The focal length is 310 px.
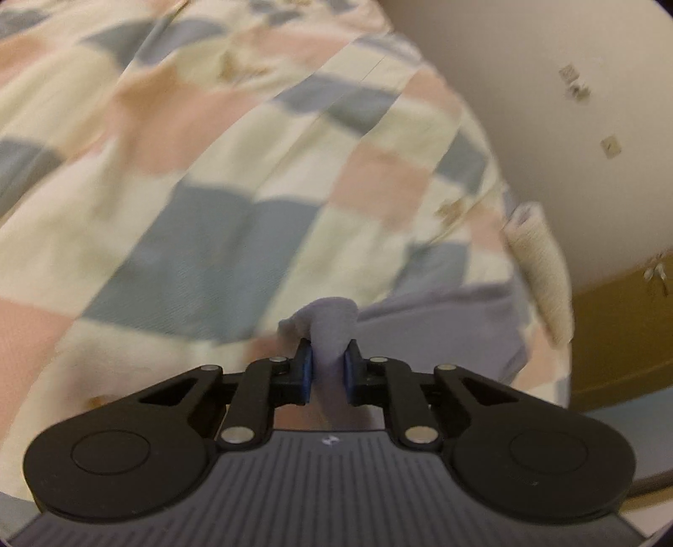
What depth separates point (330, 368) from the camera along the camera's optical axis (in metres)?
0.132

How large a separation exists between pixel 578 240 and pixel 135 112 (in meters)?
1.711

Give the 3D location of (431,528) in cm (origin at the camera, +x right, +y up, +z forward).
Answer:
(1.6, -4.1, 3.5)

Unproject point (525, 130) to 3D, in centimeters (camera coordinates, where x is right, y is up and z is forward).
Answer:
(92.2, 65.6, 117.5)

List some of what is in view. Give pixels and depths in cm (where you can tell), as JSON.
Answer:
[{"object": "beige wall", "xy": [567, 126], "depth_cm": 102.3}, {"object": "garment", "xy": [442, 328]}, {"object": "quilt", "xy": [210, 168]}, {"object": "cream ribbed cloth", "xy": [542, 269]}]

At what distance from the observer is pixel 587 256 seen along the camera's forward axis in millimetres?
1185

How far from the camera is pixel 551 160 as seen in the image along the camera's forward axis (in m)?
1.149

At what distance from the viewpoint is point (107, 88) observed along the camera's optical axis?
0.649ft

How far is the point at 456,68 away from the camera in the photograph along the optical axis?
1.244 m

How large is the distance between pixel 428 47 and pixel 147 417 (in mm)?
1776

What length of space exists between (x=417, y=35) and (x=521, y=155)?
81.9cm

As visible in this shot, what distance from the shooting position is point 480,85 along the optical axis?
1.212m

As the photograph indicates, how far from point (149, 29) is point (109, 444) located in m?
0.404

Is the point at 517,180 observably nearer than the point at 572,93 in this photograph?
No

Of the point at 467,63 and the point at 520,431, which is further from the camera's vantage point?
the point at 467,63

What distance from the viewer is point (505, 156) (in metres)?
1.293

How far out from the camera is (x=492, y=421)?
6.0 cm
